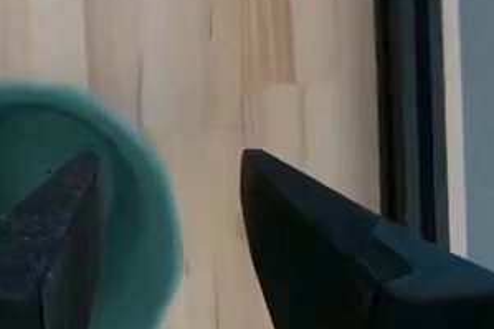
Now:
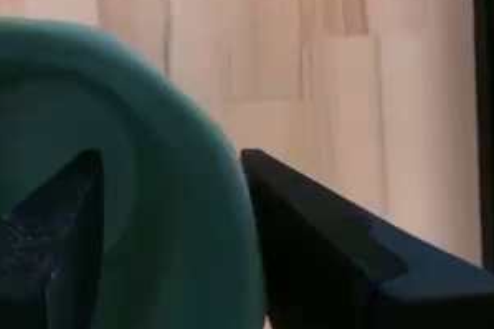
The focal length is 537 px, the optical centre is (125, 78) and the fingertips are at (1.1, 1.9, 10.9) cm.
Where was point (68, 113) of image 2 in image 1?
[63, 142]
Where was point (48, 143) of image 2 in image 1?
[48, 164]
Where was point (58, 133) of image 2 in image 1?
[56, 157]
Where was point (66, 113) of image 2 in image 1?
[62, 142]
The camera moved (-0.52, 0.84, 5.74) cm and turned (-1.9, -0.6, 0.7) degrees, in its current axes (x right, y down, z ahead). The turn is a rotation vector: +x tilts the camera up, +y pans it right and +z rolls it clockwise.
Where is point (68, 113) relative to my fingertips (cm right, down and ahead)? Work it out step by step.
In image 1: (63, 142)
Lens distortion: small, but the shift is too small to rely on once the turn is undone
Estimated depth ≈ 14.7 cm
Right of the camera = (x − centre x) × depth / focal length = (68 − 125) × 14.7 / 537 = -1.6 cm
Down from the camera = (y − centre y) × depth / focal length = (113 − 78) × 14.7 / 537 = 1.0 cm
From the fingertips = (right, down, depth) − fingertips = (-1.6, 1.0, 14.7) − (1.1, 1.9, 10.9) = (-2.7, -0.9, 3.8) cm
Is that point where the fingertips would close? no
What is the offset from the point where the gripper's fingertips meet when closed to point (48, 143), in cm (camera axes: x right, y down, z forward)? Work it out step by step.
In image 1: (48, 164)
Lens distortion: small
Corrected for the turn = (48, 164) rotated by (1.9, 0.6, -0.7) degrees = (55, 147)
Shift in x = 55 − 48 = 7 px, too small to triangulate
Estimated depth ≈ 14.9 cm
Right of the camera = (x − centre x) × depth / focal length = (48 − 125) × 14.9 / 537 = -2.1 cm
Down from the camera = (y − centre y) × depth / focal length = (143 − 78) × 14.9 / 537 = 1.8 cm
From the fingertips = (right, down, depth) − fingertips = (-2.1, 1.8, 14.9) − (1.1, 1.9, 10.9) = (-3.2, -0.1, 4.0) cm
Is that point where the fingertips would close? no
